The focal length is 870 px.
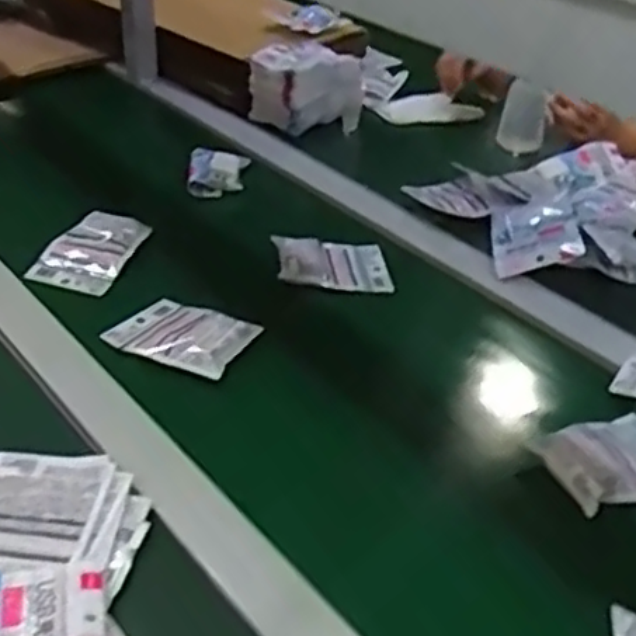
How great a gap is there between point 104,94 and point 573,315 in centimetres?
90.2

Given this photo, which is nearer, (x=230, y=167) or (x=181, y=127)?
(x=230, y=167)

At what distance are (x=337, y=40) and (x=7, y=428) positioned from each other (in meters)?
0.856

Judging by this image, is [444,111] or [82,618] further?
[444,111]

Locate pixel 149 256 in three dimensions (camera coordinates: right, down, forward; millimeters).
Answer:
(-196, -72, 1006)

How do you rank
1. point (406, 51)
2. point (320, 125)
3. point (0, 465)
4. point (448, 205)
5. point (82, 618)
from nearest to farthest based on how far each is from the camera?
point (82, 618) → point (0, 465) → point (448, 205) → point (320, 125) → point (406, 51)

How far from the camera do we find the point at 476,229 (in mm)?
1058

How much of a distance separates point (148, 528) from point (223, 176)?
57.8cm

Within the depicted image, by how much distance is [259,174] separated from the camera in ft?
3.872

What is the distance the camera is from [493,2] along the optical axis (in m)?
1.343

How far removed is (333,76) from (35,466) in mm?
771

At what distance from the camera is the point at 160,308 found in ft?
2.981

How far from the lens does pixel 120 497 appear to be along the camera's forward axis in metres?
0.671

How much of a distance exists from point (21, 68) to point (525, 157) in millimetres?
875

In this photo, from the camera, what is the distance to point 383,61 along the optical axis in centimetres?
150.3

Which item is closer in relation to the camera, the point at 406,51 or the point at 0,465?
the point at 0,465

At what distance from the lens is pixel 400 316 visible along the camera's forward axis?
3.057 feet

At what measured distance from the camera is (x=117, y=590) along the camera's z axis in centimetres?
61.9

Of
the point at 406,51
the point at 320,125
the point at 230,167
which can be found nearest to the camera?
the point at 230,167

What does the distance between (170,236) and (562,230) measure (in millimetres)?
461

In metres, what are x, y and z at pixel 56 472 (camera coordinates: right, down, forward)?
(-0.204, 0.120, 0.689)

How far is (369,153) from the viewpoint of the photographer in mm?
1283

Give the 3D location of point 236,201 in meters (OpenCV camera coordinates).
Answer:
(-0.107, -0.154, 1.131)
